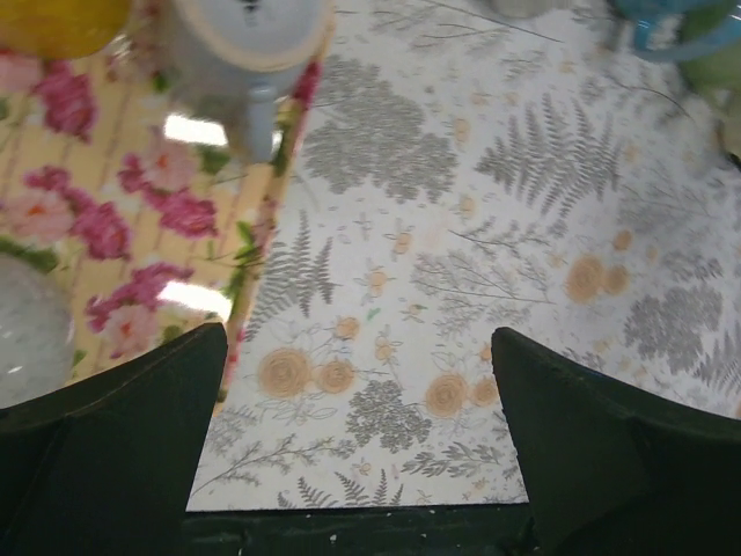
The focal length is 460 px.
If one person said the blue mug at (719, 39) is left of the yellow mug at (54, 29) and another said the yellow mug at (54, 29) is left of the blue mug at (719, 39), which claim would be right, the second claim or the first claim?
the second claim
If my eyes are on the blue mug at (719, 39) and I'm where the camera is, should I glance left or right to spot the yellow mug at (54, 29)?
left
Moving sideways, through which edge could the flowered tray at (147, 220) leave the frame only after the longer trip: right or left?
right
